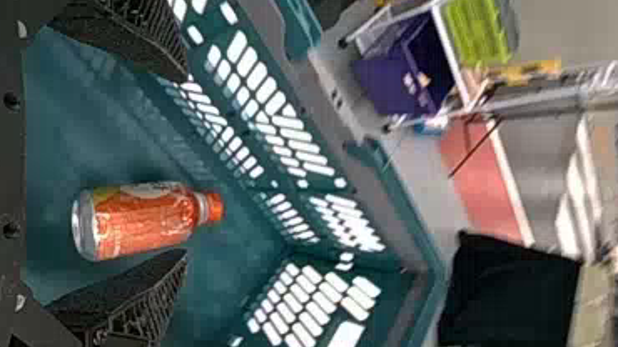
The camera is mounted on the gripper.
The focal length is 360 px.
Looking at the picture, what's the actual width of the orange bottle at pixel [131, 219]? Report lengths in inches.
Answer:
I'd say 2.4 in.
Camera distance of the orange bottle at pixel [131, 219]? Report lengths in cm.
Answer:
Looks like 31.6 cm.
